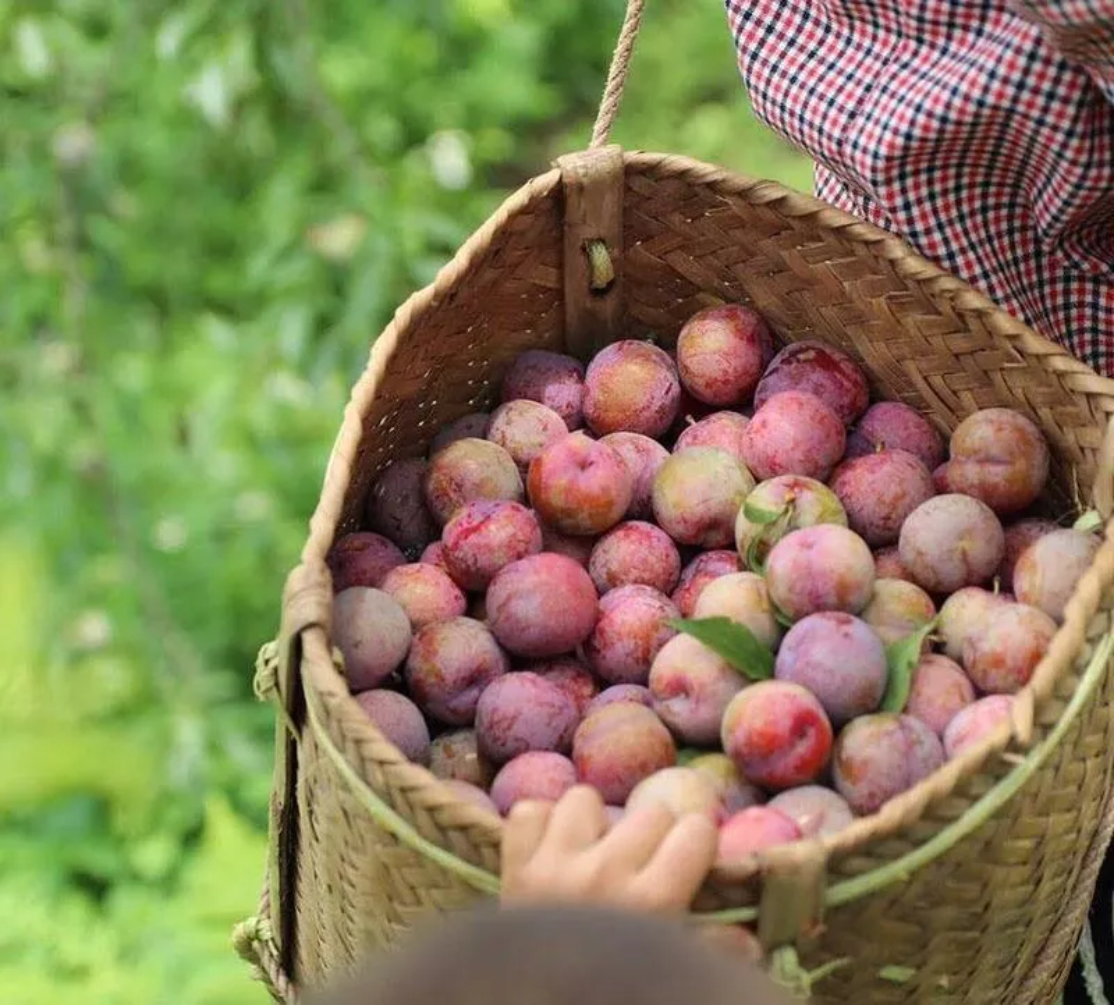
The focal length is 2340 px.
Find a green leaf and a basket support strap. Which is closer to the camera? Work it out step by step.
Green leaf: pixel (730, 645), depth ≈ 92.6 cm
Basket support strap: pixel (592, 248), depth ≈ 109.9 cm
Compare the depths: 92.6 < 109.9
Closer: green leaf
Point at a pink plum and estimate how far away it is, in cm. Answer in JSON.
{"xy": [542, 606], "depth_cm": 97.2}
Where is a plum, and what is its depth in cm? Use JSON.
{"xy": [883, 759], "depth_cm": 88.0}
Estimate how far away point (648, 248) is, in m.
1.12
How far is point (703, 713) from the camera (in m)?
0.92
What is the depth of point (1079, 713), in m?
0.88
